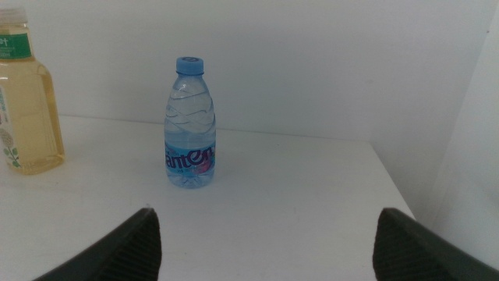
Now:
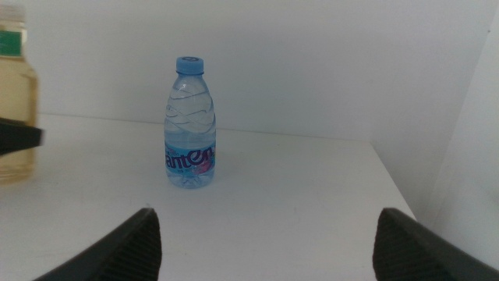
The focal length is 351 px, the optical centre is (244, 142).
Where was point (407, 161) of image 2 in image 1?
[406, 162]
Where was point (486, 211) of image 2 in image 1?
[486, 211]
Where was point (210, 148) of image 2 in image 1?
[209, 148]
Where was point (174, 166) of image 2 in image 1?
[174, 166]
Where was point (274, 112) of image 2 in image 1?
[273, 112]
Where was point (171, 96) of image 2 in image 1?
[171, 96]
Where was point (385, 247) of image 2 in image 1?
on the gripper
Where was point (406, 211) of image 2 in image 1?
[406, 212]
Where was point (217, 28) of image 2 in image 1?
[217, 28]
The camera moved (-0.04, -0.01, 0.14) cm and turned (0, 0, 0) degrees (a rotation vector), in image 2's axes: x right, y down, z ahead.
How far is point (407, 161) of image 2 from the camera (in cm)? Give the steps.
Match in image 1: (406, 162)
Lens distortion: small
Corrected for the turn = (406, 162) rotated by (0, 0, 0) degrees = (406, 162)
Parallax in x = 406 − 407 = -1 px, too small to triangulate
Depth by eye ≈ 66.2 cm
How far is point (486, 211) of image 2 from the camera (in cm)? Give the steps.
Match in image 1: (486, 211)
Lens distortion: small
Corrected for the turn = (486, 211) rotated by (0, 0, 0) degrees = (486, 211)
Parallax in x = 486 − 486 = 0 px, too small to triangulate
Depth by eye ≈ 51.3 cm
